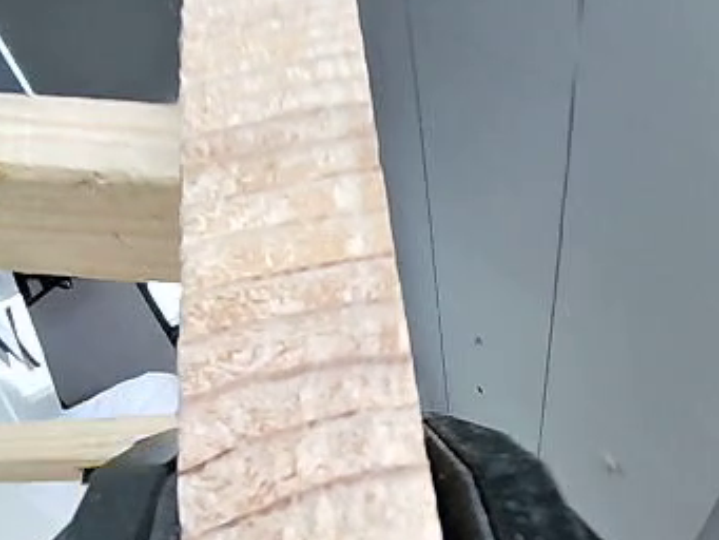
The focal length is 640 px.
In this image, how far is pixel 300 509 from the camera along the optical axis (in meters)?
0.061

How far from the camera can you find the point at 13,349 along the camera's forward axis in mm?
918

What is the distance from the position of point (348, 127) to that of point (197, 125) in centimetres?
2.2

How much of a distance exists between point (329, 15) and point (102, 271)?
0.065 meters

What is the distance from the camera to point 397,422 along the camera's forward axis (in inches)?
2.65

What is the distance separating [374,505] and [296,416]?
0.042 ft

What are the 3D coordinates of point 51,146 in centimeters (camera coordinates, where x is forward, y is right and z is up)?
(11.3, -5.4, 2.1)

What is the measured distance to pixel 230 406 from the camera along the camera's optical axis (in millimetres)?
69

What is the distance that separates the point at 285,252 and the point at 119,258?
0.058 meters

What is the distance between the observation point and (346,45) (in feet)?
0.342

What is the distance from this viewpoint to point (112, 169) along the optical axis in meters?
0.110

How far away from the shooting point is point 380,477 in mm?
63

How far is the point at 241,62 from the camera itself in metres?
0.102

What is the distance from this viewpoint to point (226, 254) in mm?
82

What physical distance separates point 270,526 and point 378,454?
0.013 m

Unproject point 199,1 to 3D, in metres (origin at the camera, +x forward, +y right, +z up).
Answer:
(0.112, -0.026, 0.042)

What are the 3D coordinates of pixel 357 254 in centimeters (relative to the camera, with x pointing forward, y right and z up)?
(8.2, 0.0, 0.2)
